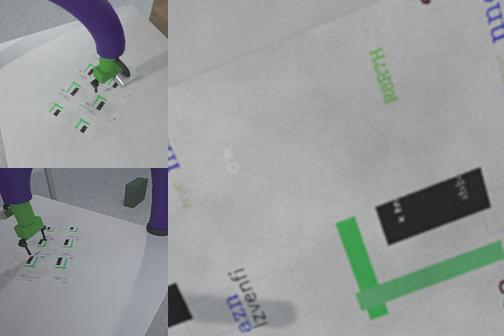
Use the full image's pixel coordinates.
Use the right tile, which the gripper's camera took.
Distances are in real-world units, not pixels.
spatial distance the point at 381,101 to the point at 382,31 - 2.0 centimeters
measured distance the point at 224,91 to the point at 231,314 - 7.2 centimeters
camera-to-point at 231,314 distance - 13.4 centimeters
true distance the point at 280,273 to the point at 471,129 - 7.4 centimeters
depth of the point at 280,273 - 13.5 centimeters
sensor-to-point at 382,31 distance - 12.9 centimeters
